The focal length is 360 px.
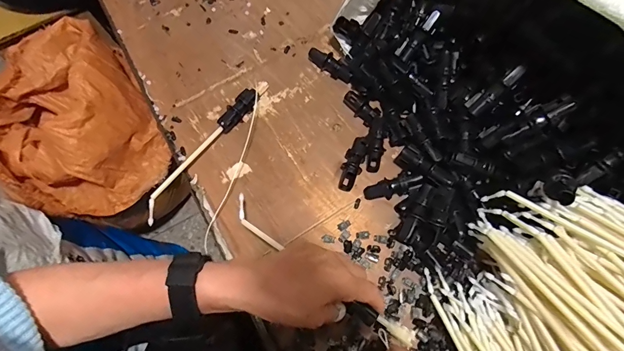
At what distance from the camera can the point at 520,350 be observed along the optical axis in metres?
0.34

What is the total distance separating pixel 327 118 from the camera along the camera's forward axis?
0.47 m

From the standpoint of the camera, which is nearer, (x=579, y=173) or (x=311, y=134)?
(x=579, y=173)

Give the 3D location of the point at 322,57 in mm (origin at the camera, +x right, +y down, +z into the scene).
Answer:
(14, -156, 474)

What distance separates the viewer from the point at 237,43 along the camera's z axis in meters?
0.51

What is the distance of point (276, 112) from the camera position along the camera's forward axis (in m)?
0.47

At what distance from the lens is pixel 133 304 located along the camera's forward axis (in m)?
0.29

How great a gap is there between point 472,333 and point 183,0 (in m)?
0.57

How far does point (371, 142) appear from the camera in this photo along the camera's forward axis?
17.14 inches

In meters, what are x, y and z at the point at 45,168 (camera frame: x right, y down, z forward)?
(-0.504, -0.013, 0.681)

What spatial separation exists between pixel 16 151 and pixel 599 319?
0.94 meters

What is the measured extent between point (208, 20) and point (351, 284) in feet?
1.40

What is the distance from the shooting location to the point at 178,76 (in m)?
0.49

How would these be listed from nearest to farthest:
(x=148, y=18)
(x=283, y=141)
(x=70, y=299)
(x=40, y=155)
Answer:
1. (x=70, y=299)
2. (x=283, y=141)
3. (x=148, y=18)
4. (x=40, y=155)

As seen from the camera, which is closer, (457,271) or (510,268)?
(510,268)

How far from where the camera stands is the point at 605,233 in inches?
12.66

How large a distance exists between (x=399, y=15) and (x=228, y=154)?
11.18 inches

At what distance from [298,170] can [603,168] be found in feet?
1.01

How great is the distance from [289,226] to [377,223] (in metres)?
0.10

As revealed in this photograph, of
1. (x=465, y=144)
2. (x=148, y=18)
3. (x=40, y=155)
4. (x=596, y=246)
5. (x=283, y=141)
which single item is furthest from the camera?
(x=40, y=155)

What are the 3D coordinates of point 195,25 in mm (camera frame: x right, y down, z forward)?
(-168, -216, 519)

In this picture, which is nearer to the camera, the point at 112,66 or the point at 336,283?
the point at 336,283

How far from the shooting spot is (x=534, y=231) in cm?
33.3
